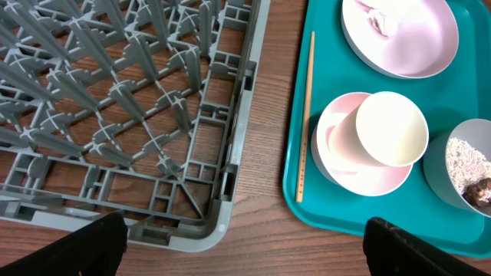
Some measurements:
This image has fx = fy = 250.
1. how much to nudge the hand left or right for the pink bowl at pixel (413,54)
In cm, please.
Right: 25.1 cm.
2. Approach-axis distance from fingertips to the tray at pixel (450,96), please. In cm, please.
About 29.2 cm.
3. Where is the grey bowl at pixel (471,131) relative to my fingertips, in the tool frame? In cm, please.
Right: 29.8 cm, down: 6.3 cm, forward: 22.8 cm.
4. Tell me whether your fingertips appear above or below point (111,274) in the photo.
Above.
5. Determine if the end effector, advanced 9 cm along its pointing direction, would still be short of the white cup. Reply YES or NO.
YES.
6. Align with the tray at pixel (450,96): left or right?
Right.
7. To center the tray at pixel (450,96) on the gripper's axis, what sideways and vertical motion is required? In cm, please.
Right: 30.8 cm, down: 3.4 cm.
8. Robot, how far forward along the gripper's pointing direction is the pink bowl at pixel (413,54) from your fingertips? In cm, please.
About 32.0 cm.
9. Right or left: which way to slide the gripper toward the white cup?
Right.
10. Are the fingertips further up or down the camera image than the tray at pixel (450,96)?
Down.
